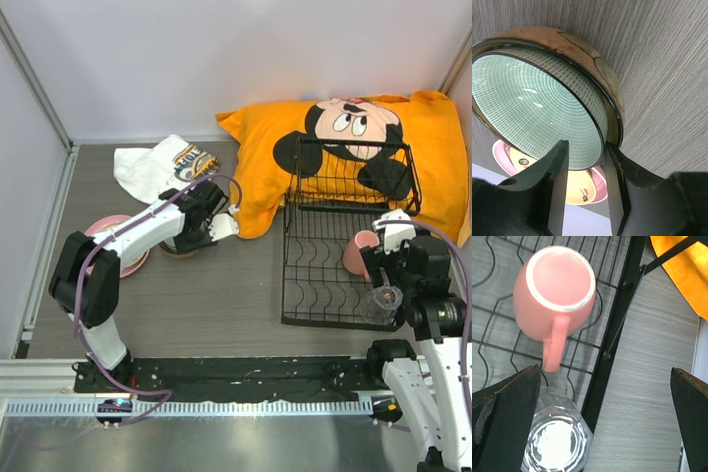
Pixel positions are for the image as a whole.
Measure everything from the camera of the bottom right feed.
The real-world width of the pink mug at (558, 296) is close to 69 mm.
